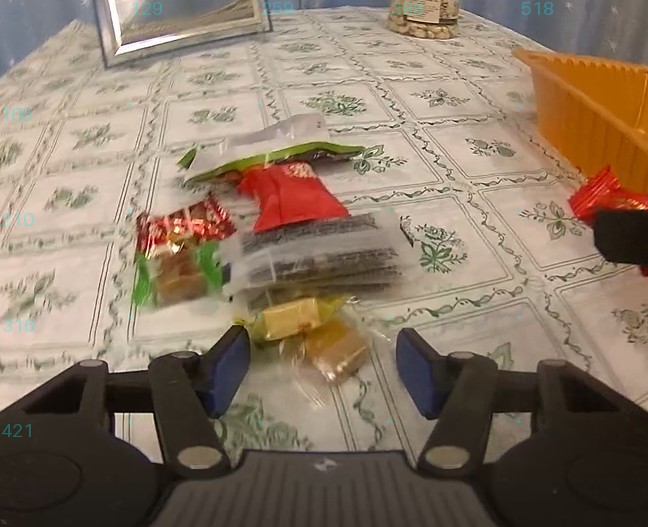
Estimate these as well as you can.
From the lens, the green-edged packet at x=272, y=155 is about 24.4 centimeters away.
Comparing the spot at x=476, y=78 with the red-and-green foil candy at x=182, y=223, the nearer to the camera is the red-and-green foil candy at x=182, y=223.
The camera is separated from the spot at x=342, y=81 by 37.2 centimeters.
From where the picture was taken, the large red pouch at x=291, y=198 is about 20.9 centimeters away.
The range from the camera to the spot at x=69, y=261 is 20.5 centimeters.
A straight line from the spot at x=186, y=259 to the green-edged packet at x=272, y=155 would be 8.8 centimeters long.
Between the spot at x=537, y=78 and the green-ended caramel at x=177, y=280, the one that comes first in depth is the green-ended caramel at x=177, y=280.
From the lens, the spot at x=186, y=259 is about 19.2 centimeters away.
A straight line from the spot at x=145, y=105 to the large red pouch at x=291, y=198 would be 22.4 centimeters long.
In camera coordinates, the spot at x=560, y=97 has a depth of 25.7 centimeters.
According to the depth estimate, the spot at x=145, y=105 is 34.0 centimeters from the camera.
